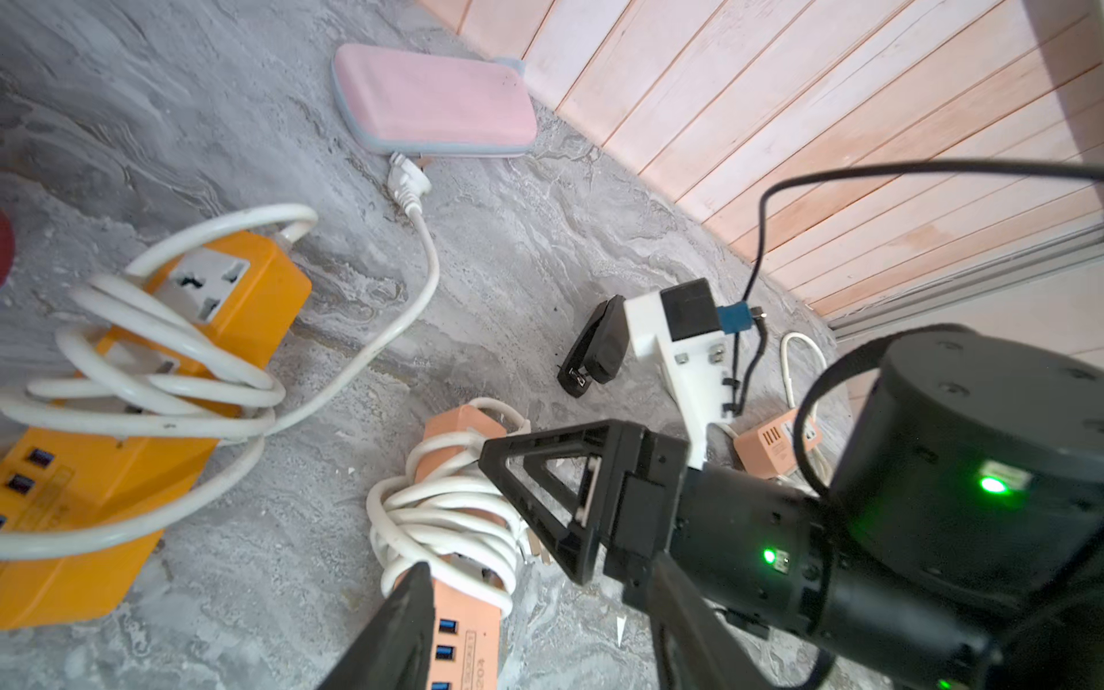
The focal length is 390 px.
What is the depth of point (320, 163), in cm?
27.2
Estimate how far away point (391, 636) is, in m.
0.068
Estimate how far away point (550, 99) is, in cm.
45.7
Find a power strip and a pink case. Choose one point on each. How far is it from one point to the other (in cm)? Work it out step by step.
Power strip: pixel (117, 485), depth ≈ 13.7 cm
Pink case: pixel (420, 104), depth ≈ 29.0 cm
Gap in the image plane ≈ 22.6 cm
Depth gap = 29.0 − 13.7 = 15.3 cm
Straight-line distance = √(gap in the image plane² + depth gap²) = √(22.6² + 15.3²) = 27.3 cm
